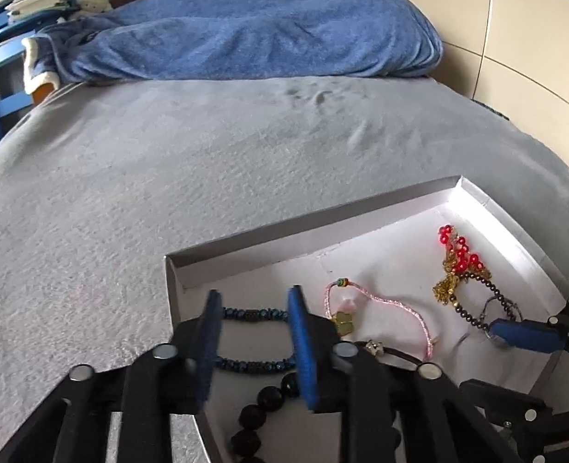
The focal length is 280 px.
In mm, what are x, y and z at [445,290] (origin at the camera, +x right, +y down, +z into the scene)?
(126, 45, 193)

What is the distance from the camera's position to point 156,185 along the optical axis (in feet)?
0.91

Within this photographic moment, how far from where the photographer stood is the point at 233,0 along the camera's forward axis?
2.409ft

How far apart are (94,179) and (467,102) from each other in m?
0.99

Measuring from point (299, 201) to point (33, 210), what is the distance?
29.6cm

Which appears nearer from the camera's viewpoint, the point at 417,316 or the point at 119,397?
the point at 119,397

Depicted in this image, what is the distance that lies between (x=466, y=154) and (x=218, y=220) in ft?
1.40

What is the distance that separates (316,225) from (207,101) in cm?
40.1

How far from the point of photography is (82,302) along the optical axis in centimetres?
16.4

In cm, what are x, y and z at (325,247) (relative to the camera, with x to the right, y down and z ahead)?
(3.2, 1.2, 22.0)

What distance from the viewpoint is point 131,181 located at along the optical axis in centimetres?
27.8

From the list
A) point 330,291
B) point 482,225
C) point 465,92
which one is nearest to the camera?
point 330,291

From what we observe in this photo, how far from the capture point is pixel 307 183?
0.30 meters

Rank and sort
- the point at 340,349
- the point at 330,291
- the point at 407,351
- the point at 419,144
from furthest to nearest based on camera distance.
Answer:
the point at 419,144 > the point at 330,291 > the point at 407,351 > the point at 340,349

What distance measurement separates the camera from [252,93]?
0.53 m

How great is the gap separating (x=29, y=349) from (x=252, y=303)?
0.553ft

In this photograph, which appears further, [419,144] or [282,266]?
[419,144]

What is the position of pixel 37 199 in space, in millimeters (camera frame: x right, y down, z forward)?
(-288, -38, 239)

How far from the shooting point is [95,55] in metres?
0.54

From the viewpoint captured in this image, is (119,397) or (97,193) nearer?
(119,397)

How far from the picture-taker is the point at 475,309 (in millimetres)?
182

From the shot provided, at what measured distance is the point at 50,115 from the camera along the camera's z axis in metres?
0.39

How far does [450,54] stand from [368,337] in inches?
69.01
